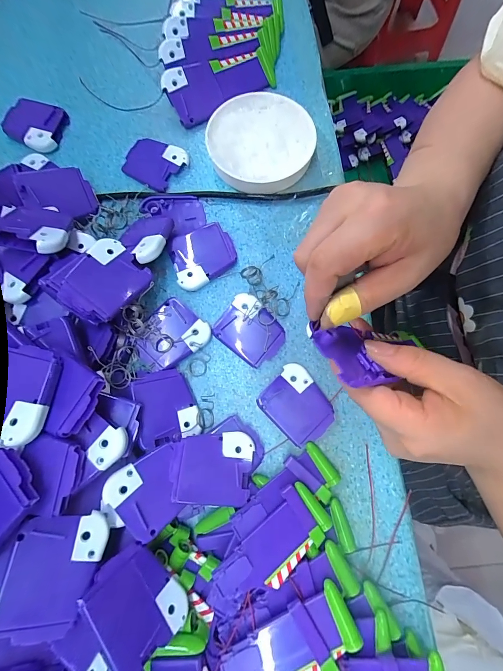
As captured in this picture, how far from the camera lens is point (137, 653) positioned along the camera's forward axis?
188 mm

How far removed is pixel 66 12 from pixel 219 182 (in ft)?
0.954

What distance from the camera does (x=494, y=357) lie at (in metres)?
0.207

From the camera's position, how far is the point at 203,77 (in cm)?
31.8

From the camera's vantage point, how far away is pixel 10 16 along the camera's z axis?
1.167ft

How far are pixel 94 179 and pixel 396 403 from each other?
1.166 feet

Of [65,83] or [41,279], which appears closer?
[41,279]

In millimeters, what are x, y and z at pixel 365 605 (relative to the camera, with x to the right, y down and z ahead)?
(83, 195, 227)

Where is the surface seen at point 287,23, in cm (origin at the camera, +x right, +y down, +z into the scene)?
(4.3, -36.9, 35.6)

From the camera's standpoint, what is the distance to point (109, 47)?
14.18 inches

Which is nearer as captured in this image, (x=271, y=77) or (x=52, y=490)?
(x=52, y=490)

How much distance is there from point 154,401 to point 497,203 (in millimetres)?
303

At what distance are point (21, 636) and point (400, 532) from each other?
261 millimetres

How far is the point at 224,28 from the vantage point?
1.068 feet

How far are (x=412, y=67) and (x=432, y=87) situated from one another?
2.61 inches

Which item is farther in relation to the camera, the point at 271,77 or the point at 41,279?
the point at 271,77

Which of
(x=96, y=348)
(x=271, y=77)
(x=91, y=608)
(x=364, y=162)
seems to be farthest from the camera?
(x=364, y=162)

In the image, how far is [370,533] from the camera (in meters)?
0.253

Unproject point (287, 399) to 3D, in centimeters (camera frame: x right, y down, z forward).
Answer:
(3.2, 5.6, 27.2)

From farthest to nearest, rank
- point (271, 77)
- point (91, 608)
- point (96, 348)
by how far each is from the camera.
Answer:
point (271, 77) → point (96, 348) → point (91, 608)

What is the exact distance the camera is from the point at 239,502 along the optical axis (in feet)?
0.769

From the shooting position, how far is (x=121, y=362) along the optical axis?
0.877 ft

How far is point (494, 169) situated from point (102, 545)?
38.5 centimetres
